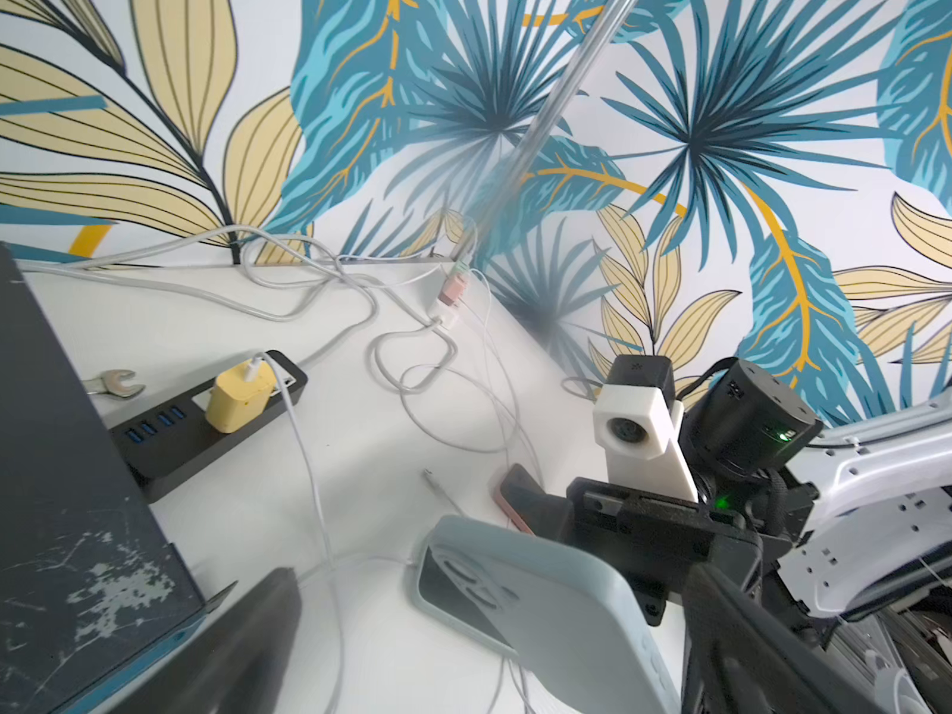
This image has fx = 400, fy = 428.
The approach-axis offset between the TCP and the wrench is 21.3 centimetres.
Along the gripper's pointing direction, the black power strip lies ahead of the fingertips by 18.1 centimetres.
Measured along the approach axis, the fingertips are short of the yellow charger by 19.1 centimetres.
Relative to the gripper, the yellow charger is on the left.
